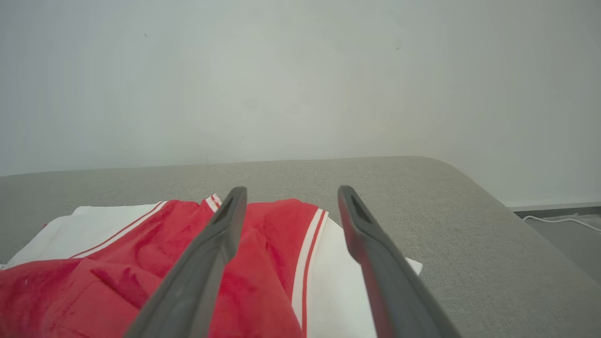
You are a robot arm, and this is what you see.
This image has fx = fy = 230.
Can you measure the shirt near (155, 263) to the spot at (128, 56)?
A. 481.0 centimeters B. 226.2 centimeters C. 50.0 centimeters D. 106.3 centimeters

C

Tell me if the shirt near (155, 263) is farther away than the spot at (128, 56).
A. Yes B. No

B

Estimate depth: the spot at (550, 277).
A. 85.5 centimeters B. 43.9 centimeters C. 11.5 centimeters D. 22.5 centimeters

D

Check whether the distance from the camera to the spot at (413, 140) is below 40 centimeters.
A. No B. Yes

A

